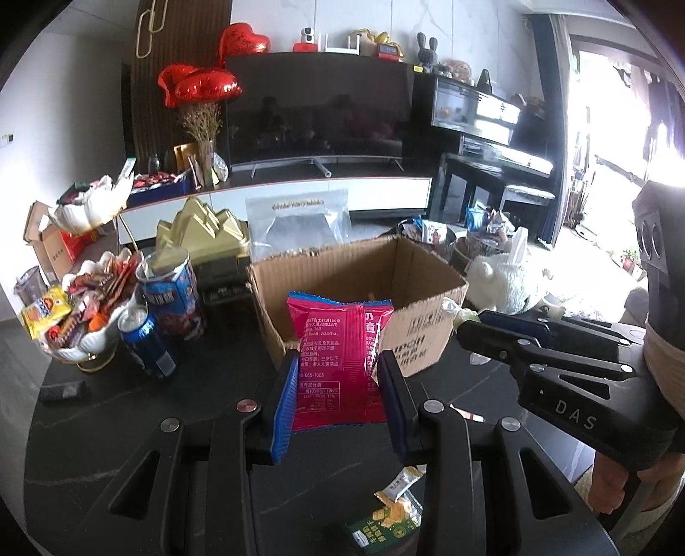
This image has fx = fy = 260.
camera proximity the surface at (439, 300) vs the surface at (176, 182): The surface at (439, 300)
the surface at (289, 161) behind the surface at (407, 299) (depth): 1.1 m
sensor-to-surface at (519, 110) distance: 1.4 m
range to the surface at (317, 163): 1.5 m
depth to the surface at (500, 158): 1.4 m
